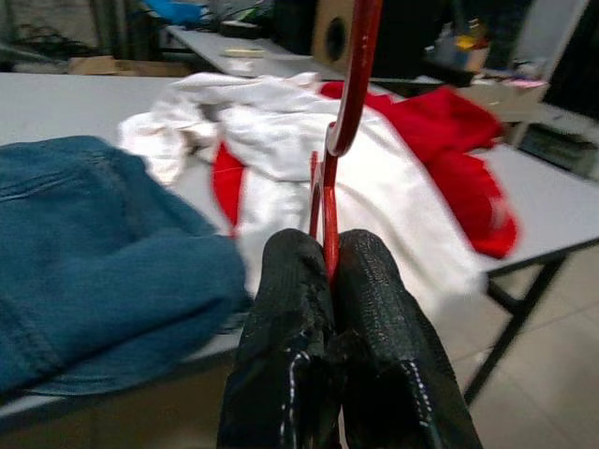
Relative to the camera, is the surface at x=238, y=318 farther off than the surface at x=158, y=197? (Y/N)
N
Measure how far the surface at x=79, y=373 and the surface at x=230, y=176 are from each other.
9.5 inches
Which of the two, the surface at x=230, y=176 or the surface at x=96, y=165, is further from the camera?
the surface at x=230, y=176
Estimate the camera's range to the surface at x=49, y=372.
7.6 inches
For this image, determine the depth of the surface at x=421, y=314.
2.6 inches
In the actual world, the surface at x=238, y=318 is how far from the surface at x=49, y=372?
4.2 inches
Please tell me the depth of the surface at x=79, y=373 as seen from the camera.
8.1 inches
